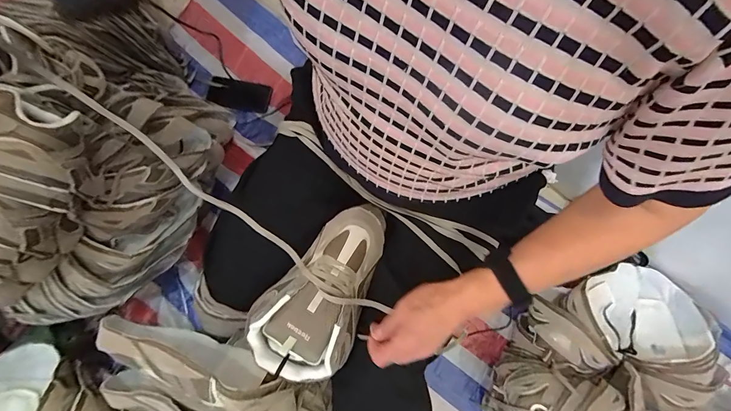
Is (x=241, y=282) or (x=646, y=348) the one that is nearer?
(x=241, y=282)

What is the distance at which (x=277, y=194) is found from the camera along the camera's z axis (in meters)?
0.509

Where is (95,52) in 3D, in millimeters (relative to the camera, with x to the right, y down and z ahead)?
(-514, -291, 680)

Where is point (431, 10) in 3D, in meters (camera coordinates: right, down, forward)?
(0.038, -0.112, 0.197)

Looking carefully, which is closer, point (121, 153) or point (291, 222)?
point (291, 222)

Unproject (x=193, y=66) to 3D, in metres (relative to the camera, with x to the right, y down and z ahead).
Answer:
(-0.452, -0.366, 0.932)

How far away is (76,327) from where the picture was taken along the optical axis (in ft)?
2.557

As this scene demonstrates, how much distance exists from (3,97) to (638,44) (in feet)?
1.934

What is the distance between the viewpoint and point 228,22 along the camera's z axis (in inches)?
36.90

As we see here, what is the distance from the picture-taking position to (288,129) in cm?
50.6

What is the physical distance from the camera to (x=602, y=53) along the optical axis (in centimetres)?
17.9

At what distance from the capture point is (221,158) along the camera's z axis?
84.0cm

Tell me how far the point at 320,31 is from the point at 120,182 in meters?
0.535

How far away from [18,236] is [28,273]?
0.179 m

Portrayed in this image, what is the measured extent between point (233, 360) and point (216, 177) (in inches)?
18.07

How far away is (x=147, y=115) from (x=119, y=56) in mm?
200

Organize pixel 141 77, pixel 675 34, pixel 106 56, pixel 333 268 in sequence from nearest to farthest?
pixel 675 34 < pixel 333 268 < pixel 106 56 < pixel 141 77

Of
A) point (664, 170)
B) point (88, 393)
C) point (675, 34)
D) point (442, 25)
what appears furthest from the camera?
point (88, 393)

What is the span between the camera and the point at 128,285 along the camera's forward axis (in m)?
0.675

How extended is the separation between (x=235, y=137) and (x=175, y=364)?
0.585m

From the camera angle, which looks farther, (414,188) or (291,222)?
(291,222)

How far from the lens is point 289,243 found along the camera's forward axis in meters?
0.510

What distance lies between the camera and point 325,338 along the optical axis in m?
0.442
